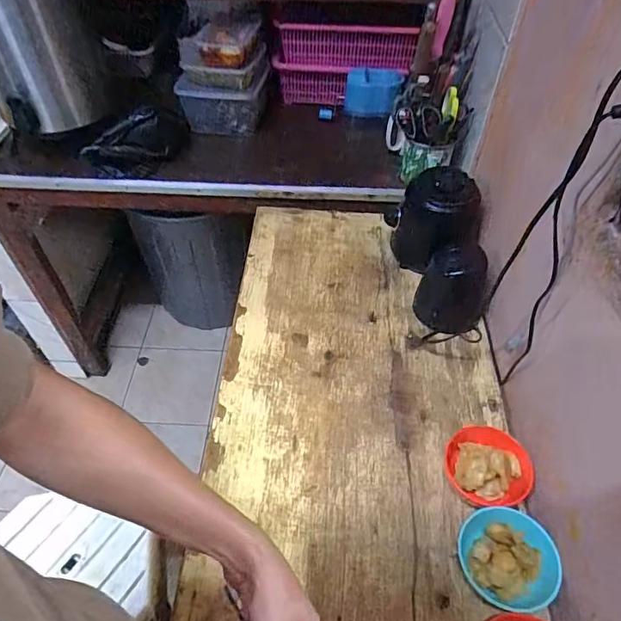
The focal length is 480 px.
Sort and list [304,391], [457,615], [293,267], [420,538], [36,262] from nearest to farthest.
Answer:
[457,615], [420,538], [304,391], [293,267], [36,262]

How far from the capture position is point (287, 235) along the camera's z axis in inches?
39.92

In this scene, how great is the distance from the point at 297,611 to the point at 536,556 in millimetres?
301

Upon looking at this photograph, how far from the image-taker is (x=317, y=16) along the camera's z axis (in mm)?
1102

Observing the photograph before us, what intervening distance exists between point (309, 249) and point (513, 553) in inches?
25.13

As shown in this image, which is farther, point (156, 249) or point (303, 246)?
point (156, 249)

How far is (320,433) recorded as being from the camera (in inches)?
27.74

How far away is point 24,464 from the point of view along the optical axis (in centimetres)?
39.1

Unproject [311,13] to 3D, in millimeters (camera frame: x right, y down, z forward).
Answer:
(2, -663, 1098)

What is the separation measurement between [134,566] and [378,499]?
0.49 m

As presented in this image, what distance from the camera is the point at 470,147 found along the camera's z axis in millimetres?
986

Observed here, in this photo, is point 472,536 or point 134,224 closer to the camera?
point 472,536

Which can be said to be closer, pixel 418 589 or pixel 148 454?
pixel 148 454

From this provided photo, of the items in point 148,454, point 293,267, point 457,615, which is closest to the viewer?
point 148,454

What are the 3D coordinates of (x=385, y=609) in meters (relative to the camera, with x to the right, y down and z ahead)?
(0.089, 0.353, 0.557)

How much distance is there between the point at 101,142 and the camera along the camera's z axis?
3.310 ft

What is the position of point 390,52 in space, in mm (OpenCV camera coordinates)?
(186, -597, 1143)

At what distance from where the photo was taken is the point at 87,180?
1.05m

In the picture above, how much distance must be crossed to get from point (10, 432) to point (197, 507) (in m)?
0.17

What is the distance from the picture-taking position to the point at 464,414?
73.5cm

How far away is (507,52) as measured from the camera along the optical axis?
82.4cm

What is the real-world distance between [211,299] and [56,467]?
4.229ft

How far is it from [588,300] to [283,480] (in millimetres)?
437
